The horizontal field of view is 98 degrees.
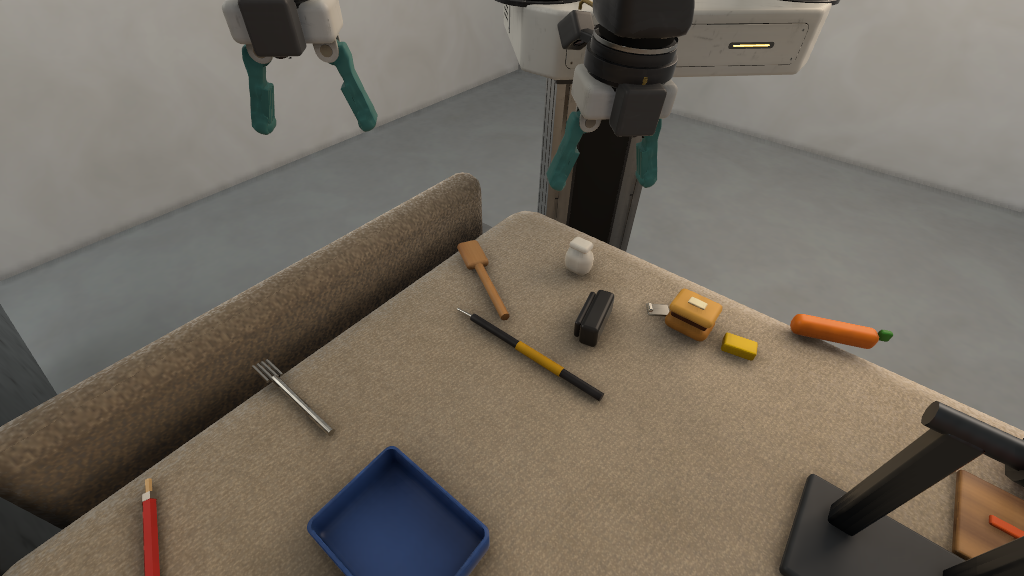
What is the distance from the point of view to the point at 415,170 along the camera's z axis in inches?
92.98

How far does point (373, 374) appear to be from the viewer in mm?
490

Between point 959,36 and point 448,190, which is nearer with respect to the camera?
point 448,190

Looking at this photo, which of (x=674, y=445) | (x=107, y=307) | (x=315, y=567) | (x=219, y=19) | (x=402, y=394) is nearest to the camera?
(x=315, y=567)

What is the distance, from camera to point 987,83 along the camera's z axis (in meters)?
2.030

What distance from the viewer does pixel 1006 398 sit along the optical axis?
1407mm

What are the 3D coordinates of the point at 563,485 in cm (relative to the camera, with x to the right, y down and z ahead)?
(4.7, 17.9, 40.7)

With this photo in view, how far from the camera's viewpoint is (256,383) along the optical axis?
54.5 cm

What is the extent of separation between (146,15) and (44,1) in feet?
0.919

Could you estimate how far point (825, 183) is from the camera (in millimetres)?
2351

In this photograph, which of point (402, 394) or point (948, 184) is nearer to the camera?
point (402, 394)

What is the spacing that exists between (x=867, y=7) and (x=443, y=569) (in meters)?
2.947

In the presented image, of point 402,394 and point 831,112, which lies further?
point 831,112

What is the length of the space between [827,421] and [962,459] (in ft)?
0.618

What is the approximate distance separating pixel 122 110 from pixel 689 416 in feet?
7.539

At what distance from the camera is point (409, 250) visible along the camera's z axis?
2.164ft

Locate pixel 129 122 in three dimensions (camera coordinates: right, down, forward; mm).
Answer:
(-1526, -660, 1790)

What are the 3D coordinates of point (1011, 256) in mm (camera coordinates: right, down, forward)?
(2151, -136, 1933)

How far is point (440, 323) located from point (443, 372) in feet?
0.239

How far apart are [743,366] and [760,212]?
192.8 centimetres

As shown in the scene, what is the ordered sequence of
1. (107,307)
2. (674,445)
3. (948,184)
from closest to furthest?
1. (674,445)
2. (107,307)
3. (948,184)

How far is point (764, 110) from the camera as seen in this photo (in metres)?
2.637

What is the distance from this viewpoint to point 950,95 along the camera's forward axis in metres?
2.124
